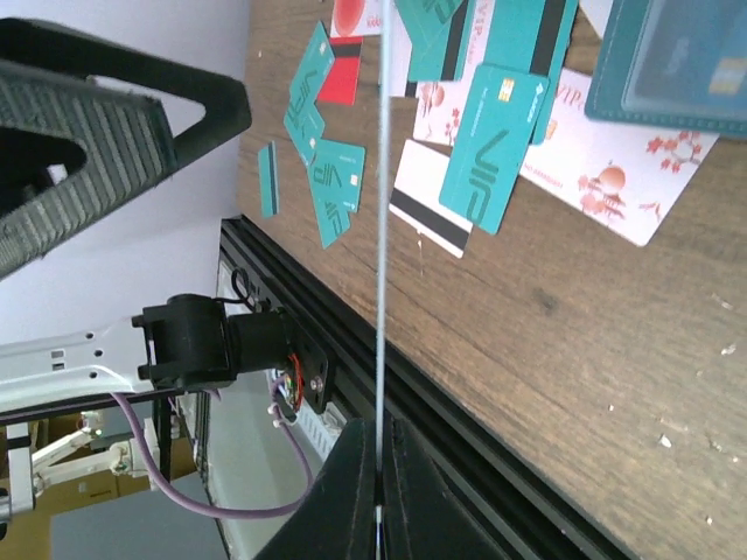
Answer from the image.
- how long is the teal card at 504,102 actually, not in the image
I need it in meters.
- around 0.084 meters
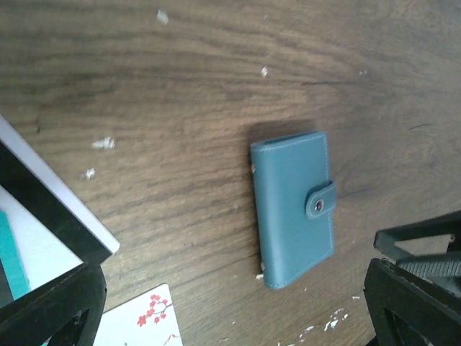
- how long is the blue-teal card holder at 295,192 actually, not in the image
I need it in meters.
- around 0.105 meters
